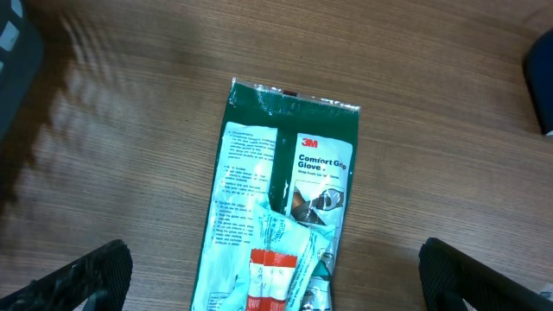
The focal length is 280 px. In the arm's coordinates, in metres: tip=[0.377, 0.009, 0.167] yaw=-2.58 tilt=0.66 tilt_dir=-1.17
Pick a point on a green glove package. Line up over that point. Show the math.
Green glove package: at (285, 162)
Where the gripper would land: (255, 229)
Error right in the picture ≈ 0.029 m
Error up in the picture ≈ 0.061 m
Picture right, in the arm's axes = (cos(yaw), sin(yaw)) = (cos(-2.58), sin(-2.58)) = (-0.846, -0.533)
Picture up, in the arm's axes = (-sin(yaw), cos(yaw)) = (0.533, -0.846)
Move = error right × picture right + error up × picture up = 0.029 × (-0.846, -0.533) + 0.061 × (0.533, -0.846) = (0.008, -0.067) m
Target = tip + move = (0.377, 0.009) + (0.008, -0.067) = (0.385, -0.058) m
Distance to move = √(0.008² + (-0.067)²) = 0.067 m
Lined up to begin with (within 0.02 m)? 0.067 ≥ 0.02, so no
